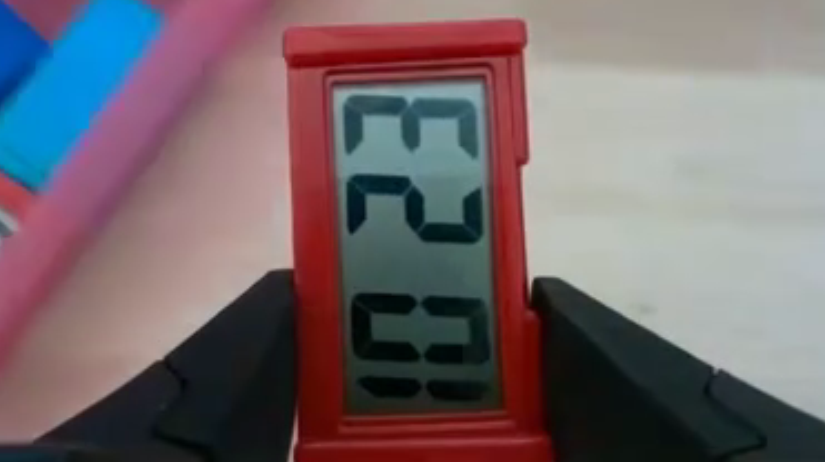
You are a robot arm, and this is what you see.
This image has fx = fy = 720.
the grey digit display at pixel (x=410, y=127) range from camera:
10.0 cm
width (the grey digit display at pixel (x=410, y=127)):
2.0 cm
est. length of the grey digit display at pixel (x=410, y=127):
4.5 cm
